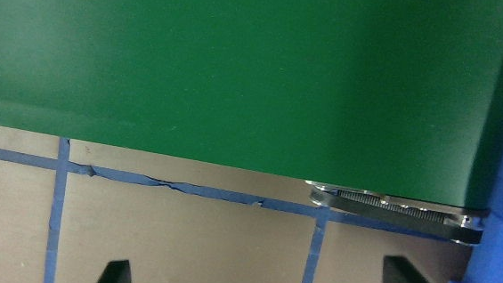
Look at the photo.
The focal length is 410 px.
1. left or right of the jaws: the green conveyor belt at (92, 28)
left
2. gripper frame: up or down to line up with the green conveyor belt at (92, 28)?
up
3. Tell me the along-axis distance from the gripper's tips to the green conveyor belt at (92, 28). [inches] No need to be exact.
5
